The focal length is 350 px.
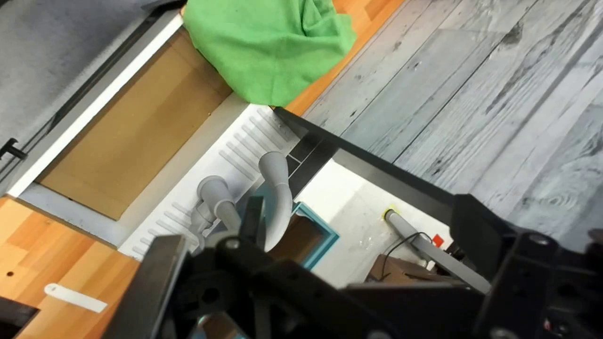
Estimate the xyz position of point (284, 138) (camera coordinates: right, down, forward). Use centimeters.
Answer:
(-2.9, -5.6, 59.7)

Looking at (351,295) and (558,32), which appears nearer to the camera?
(351,295)

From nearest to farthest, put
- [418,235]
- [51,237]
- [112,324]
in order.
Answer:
[112,324] < [51,237] < [418,235]

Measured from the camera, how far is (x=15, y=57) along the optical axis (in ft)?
2.636

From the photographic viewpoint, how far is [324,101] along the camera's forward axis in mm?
610

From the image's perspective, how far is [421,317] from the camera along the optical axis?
84 millimetres

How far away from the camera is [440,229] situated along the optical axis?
1.884 metres

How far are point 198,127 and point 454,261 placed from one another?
1.400m

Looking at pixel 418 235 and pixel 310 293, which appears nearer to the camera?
pixel 310 293

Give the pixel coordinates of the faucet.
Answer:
[279,197]

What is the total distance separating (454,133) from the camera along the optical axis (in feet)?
1.339

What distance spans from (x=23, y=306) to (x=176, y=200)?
25.5 cm

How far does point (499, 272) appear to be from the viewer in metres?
0.092

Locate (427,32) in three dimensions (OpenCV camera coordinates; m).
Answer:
(0.199, -0.219, 0.546)

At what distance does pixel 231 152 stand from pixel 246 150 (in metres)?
0.025

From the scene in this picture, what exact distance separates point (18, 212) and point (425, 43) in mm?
614

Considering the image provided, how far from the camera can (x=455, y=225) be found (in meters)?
0.159

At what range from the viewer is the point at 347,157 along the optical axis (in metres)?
0.445
